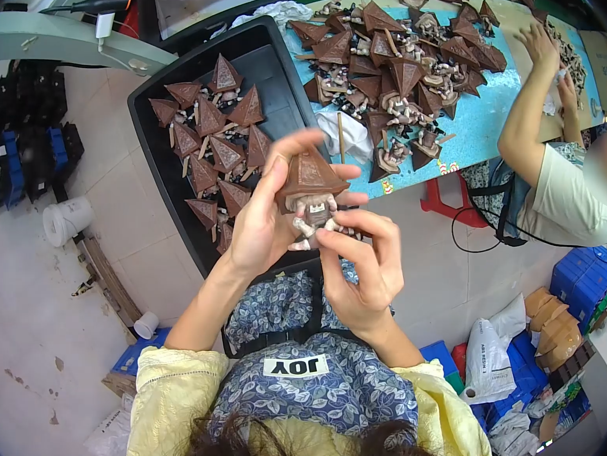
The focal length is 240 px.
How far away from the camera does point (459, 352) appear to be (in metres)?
1.407

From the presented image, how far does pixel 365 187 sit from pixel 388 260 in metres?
0.317

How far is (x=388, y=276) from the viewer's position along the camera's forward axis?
0.619 feet

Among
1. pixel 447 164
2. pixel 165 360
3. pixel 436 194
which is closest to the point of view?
pixel 165 360

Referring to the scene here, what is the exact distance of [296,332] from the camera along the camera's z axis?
371mm

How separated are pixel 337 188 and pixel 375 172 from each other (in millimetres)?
273

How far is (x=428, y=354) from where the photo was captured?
137.2cm

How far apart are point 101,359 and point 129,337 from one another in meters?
0.364

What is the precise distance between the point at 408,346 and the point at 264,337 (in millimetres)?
232

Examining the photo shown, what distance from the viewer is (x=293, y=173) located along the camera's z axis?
203mm

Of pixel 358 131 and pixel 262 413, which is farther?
pixel 358 131

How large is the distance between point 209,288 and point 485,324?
190.7cm

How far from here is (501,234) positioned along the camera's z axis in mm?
598

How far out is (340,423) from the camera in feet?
0.486

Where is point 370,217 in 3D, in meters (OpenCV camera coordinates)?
(0.053, -0.008, 0.187)

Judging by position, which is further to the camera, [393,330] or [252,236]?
[393,330]

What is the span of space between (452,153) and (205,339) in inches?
22.28

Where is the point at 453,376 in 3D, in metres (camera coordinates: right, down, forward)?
(0.989, 0.956, 1.133)

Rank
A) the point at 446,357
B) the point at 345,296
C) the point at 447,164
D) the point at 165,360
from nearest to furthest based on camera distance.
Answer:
1. the point at 345,296
2. the point at 165,360
3. the point at 447,164
4. the point at 446,357

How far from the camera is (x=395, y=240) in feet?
0.601

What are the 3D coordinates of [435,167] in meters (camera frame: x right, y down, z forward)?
(0.283, -0.128, 0.451)

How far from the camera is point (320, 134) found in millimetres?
191
